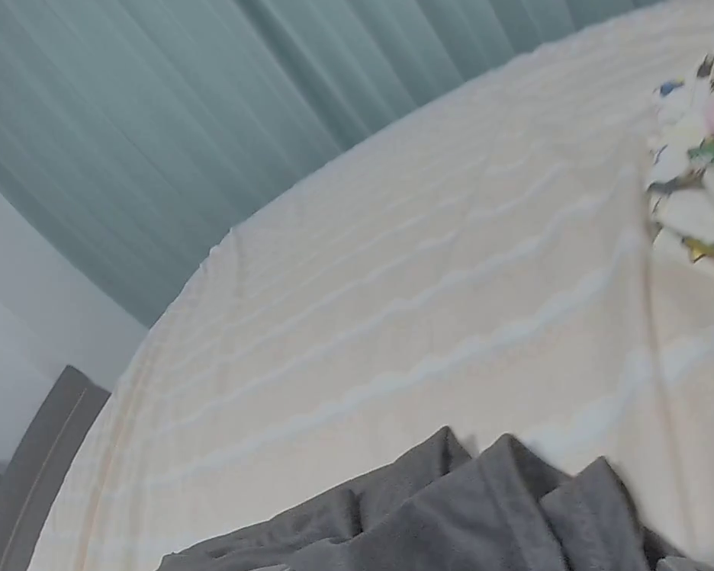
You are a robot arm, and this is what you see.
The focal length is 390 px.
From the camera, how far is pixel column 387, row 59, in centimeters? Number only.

129.5

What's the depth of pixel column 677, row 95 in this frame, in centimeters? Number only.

24.2

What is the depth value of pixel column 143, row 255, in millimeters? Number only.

2072

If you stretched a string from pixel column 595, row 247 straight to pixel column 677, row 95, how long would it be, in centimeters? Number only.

17.7

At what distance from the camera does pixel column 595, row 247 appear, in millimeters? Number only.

207

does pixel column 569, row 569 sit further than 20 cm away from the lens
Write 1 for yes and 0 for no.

0

